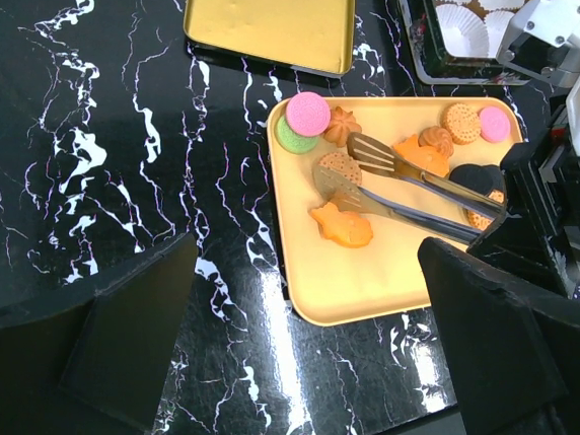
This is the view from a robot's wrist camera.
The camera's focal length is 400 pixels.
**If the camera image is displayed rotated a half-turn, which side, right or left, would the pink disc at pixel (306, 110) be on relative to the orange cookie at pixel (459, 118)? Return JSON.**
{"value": "right"}

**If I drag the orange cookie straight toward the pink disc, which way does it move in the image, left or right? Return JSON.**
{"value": "left"}

